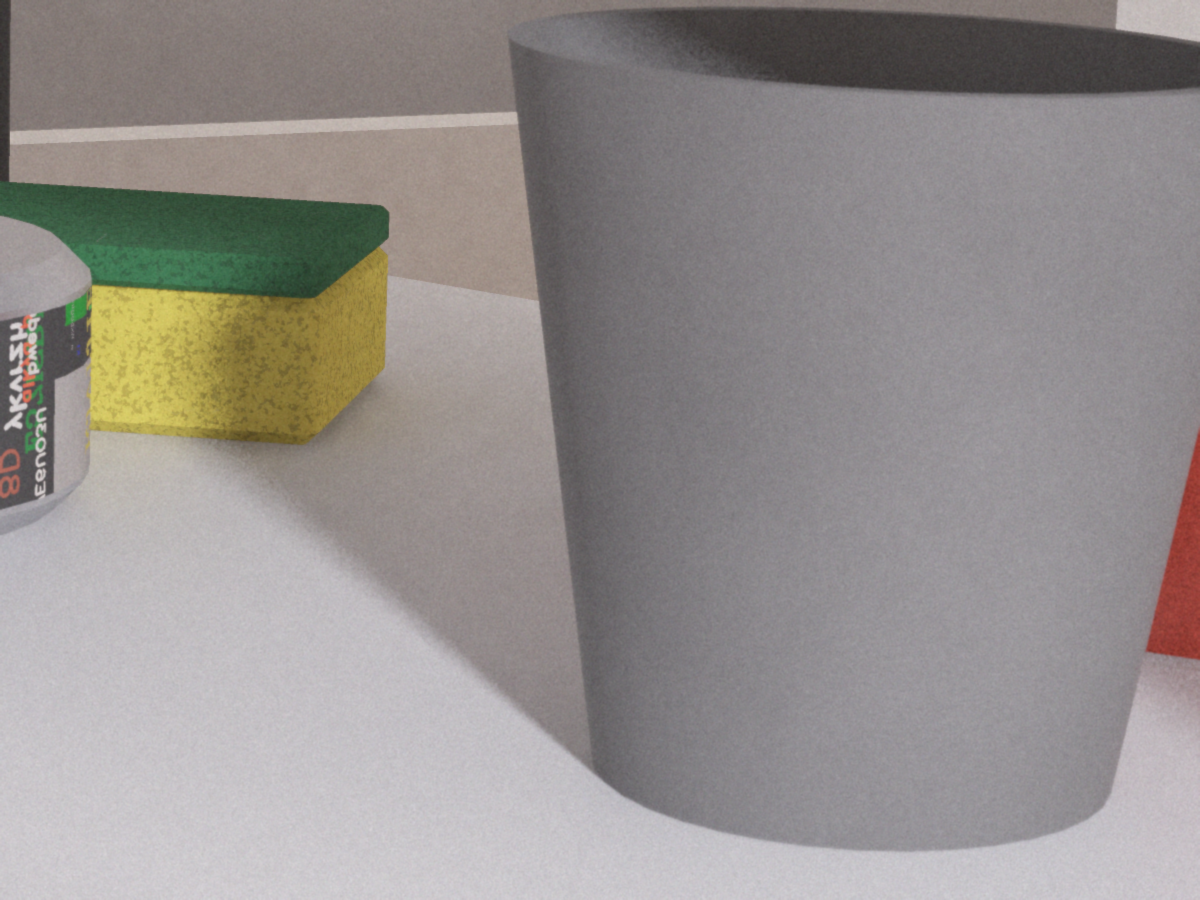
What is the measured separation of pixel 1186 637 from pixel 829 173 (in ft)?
0.407

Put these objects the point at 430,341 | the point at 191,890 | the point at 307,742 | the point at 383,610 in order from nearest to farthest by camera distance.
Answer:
1. the point at 191,890
2. the point at 307,742
3. the point at 383,610
4. the point at 430,341

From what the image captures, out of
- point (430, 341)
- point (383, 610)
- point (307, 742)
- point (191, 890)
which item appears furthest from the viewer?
point (430, 341)

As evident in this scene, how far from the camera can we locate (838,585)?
14.53 inches

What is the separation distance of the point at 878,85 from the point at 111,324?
16.4 cm

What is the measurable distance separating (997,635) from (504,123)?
54.6cm

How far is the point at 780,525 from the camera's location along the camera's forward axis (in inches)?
14.50

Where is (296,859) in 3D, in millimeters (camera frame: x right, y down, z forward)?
(-30, 41, 369)

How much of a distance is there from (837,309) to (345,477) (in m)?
0.186

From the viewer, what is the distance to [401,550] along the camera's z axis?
0.493m

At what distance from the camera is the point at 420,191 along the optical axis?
2.938ft

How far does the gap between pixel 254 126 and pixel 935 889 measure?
0.540m

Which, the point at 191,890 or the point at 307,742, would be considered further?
the point at 307,742

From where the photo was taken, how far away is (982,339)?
0.360 metres

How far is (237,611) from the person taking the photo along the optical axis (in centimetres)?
46.0

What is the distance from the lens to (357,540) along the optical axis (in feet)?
1.633

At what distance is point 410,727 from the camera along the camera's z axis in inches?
16.33

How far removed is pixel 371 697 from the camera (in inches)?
16.76

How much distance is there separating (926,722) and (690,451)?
0.119 ft

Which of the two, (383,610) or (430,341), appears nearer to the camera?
(383,610)

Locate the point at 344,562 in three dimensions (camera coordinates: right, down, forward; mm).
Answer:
(-33, 15, 486)

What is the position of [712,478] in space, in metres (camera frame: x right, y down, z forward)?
(0.011, 0.003, 0.370)
